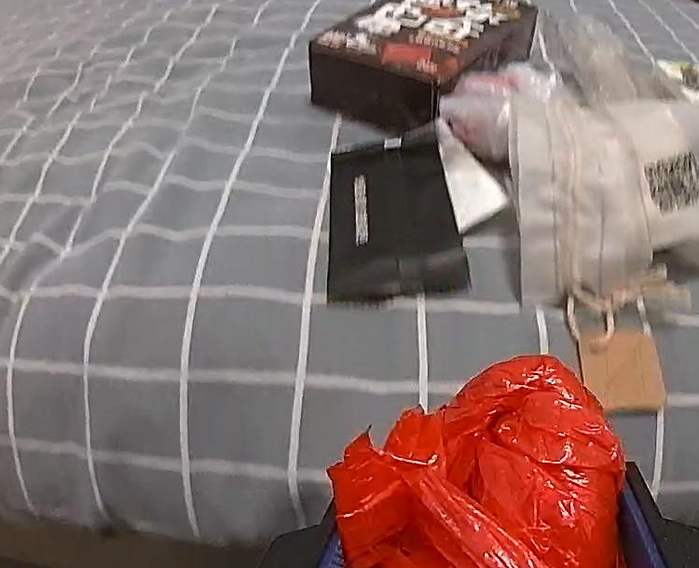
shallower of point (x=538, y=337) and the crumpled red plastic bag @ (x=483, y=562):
The crumpled red plastic bag @ (x=483, y=562).
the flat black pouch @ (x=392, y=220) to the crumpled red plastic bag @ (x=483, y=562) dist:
19.9 cm.
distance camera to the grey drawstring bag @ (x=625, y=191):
22.1 cm.
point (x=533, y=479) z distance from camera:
9.3 cm.
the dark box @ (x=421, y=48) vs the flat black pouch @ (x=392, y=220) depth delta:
4.4 cm.
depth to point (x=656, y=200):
22.2 cm.
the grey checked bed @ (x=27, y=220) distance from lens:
30.0 cm.
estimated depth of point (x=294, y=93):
36.6 cm.
